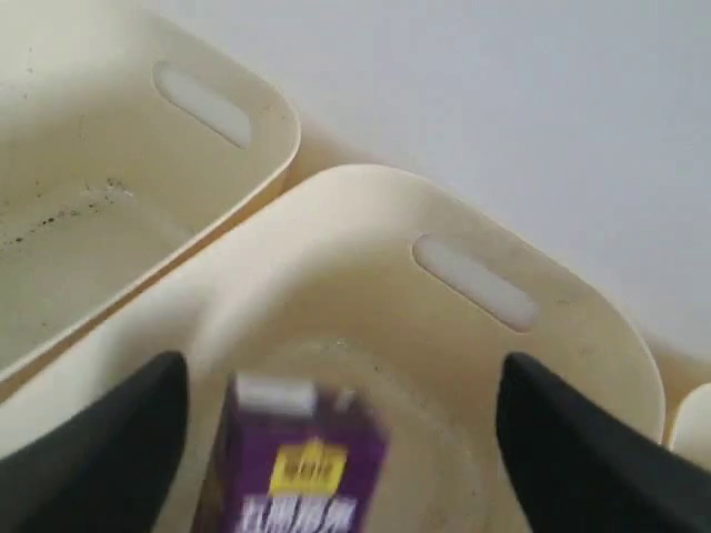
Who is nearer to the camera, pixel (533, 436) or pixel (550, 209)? pixel (533, 436)
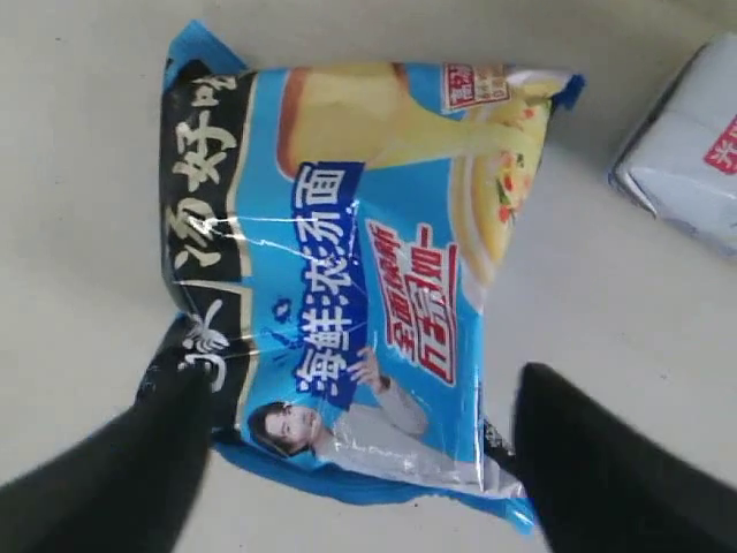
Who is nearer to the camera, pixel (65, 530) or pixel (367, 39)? pixel (65, 530)
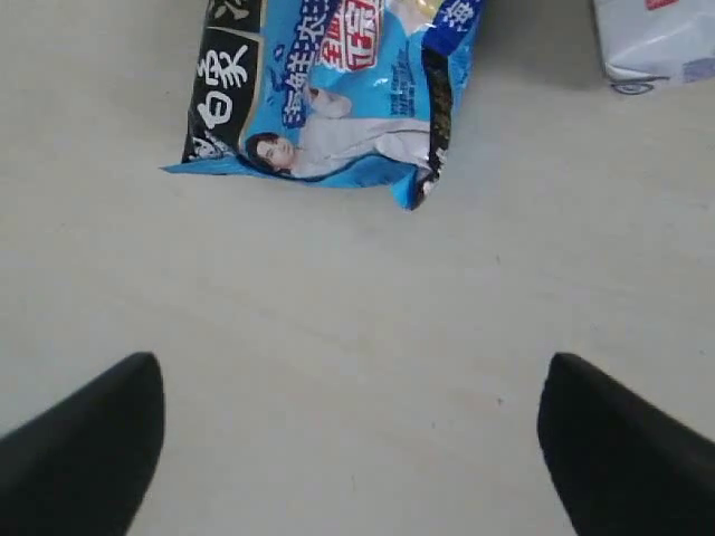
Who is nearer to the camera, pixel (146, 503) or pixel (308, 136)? pixel (308, 136)
